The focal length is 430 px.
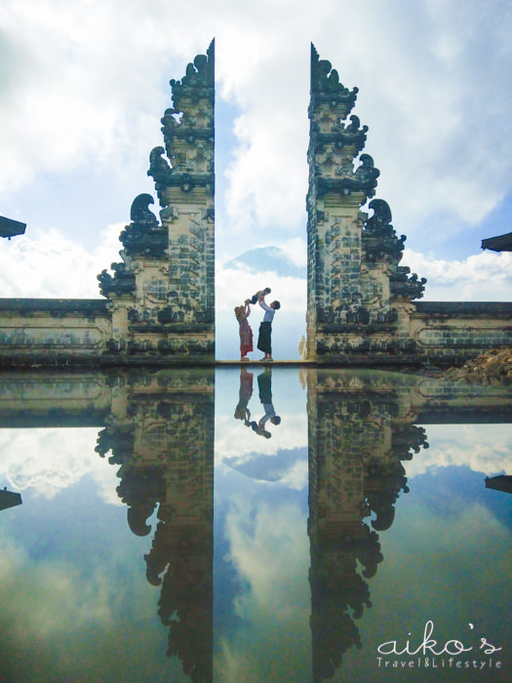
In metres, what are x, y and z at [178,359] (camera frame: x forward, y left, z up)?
(10.66, 1.90, -0.45)

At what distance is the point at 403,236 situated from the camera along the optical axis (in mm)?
11523

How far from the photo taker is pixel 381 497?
202 cm

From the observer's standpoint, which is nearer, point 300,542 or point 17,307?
point 300,542

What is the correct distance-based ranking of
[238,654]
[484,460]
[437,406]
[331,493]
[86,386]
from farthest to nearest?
1. [86,386]
2. [437,406]
3. [484,460]
4. [331,493]
5. [238,654]

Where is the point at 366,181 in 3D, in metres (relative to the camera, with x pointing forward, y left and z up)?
(11.52, -2.94, 4.25)

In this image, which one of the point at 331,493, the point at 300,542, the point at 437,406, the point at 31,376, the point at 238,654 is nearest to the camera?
the point at 238,654

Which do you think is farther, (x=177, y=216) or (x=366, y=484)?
(x=177, y=216)

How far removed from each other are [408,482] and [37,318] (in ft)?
35.2

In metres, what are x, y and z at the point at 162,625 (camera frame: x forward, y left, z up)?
(1.17, 0.25, -0.77)

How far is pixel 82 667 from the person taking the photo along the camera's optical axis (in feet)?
3.39

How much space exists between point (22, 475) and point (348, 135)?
11.7 m

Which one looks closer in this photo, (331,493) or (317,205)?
(331,493)

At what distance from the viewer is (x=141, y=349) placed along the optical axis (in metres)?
10.8

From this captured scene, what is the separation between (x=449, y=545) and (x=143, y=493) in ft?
4.43

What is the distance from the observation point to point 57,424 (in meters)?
3.69

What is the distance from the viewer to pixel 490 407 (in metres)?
4.37

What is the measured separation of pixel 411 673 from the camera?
1051mm

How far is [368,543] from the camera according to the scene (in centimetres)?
159

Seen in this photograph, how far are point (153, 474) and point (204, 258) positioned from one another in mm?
9233

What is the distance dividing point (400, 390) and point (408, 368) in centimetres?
522

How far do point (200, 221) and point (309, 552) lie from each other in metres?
10.4

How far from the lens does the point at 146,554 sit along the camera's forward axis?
1530mm
